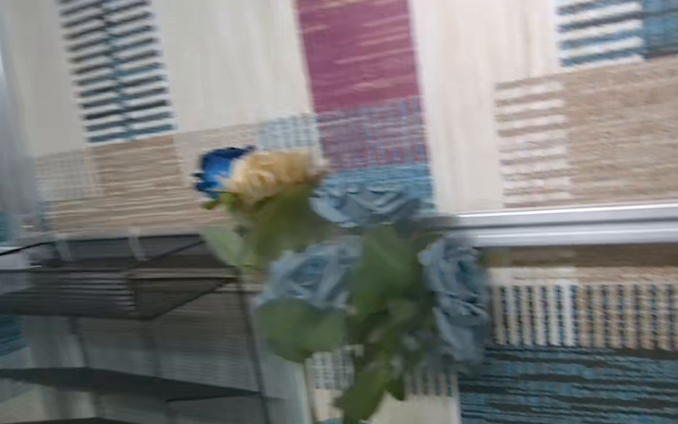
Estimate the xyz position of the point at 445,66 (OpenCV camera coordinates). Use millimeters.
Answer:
(107, -134, 479)

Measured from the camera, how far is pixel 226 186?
0.49 metres

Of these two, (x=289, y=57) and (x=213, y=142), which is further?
(x=213, y=142)

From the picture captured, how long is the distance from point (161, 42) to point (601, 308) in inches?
22.96

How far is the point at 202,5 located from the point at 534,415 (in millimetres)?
568

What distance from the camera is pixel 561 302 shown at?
0.45 meters

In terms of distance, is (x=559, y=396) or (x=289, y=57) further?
(x=289, y=57)

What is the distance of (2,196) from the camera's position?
33.59 inches

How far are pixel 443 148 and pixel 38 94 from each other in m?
0.60

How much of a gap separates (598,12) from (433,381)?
1.302ft

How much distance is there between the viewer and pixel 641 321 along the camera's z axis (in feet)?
1.35

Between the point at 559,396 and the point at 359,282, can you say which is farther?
the point at 559,396

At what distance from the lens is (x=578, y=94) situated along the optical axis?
1.359ft

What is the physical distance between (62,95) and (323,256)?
0.53m

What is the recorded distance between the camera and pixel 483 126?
0.47 meters

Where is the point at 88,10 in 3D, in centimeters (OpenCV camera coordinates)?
(-29.6, -23.5, 73.2)

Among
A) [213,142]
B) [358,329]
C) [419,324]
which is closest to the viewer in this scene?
[419,324]

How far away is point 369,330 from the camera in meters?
0.39

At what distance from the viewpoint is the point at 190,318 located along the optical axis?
0.73 meters

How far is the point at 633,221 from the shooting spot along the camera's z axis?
0.36 meters

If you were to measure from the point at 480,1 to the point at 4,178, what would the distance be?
72.3cm

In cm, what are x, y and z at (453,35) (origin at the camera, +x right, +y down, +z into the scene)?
(11.3, -16.0, 47.0)

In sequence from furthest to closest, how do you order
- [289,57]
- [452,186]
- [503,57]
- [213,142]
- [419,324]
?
[213,142]
[289,57]
[452,186]
[503,57]
[419,324]
